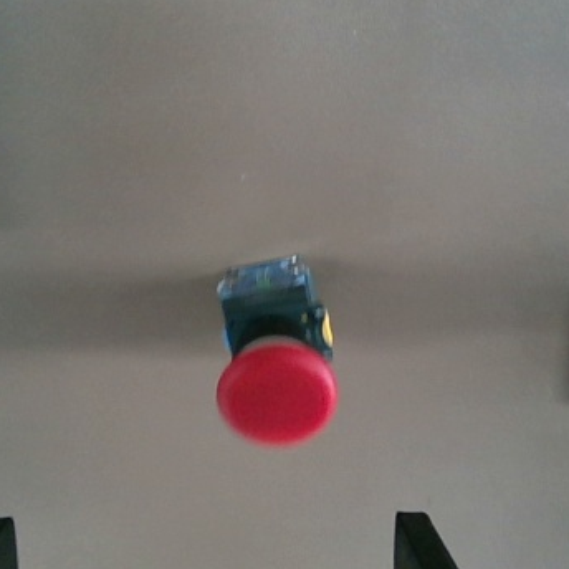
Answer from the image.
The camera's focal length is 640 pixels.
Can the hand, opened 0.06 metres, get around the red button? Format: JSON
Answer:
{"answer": true}
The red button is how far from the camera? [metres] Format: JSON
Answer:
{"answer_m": 0.202}
